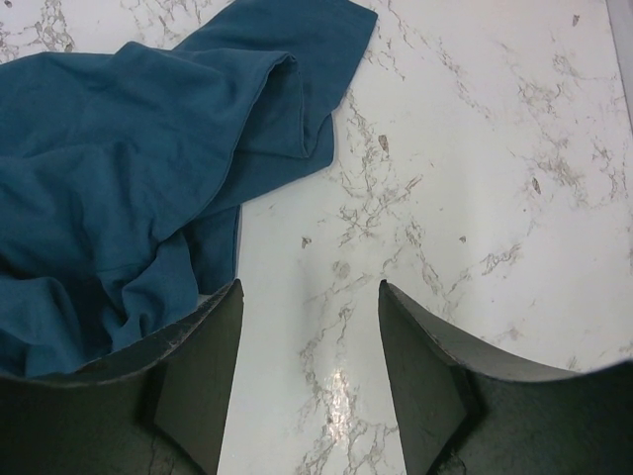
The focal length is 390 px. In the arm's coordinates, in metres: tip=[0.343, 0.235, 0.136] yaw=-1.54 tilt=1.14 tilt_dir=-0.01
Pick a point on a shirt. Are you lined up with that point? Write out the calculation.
Shirt: pixel (148, 178)
Spot straight below the gripper: (296, 315)
Error right in the picture ≈ -0.094 m
Error up in the picture ≈ 0.080 m
Picture right, in the arm's axes = (cos(yaw), sin(yaw)) = (cos(-1.54), sin(-1.54)) = (0.031, -1.000)
Picture up, in the arm's axes = (-sin(yaw), cos(yaw)) = (1.000, 0.031)
Move = error right × picture right + error up × picture up = -0.094 × (0.031, -1.000) + 0.080 × (1.000, 0.031) = (0.077, 0.096) m
Target = tip + move = (0.343, 0.235) + (0.077, 0.096) = (0.420, 0.331) m
Length of the move = √(0.077² + 0.096²) = 0.123 m
Lined up (within 0.02 m)? 0.123 ≥ 0.02, so no
